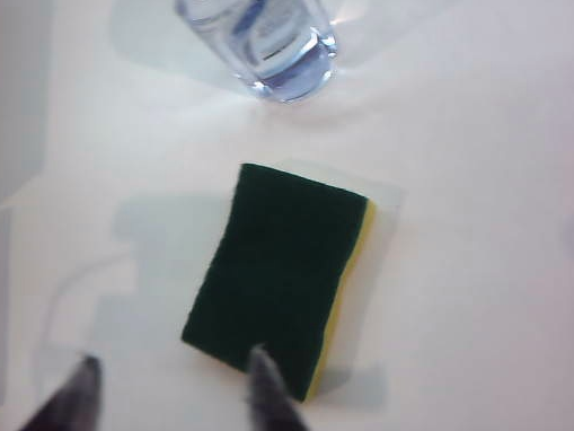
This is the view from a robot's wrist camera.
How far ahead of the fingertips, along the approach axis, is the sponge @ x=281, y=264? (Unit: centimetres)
13.0
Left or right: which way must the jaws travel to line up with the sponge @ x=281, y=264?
right
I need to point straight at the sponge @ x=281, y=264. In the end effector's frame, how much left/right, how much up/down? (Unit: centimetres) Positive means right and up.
3.4, -9.8
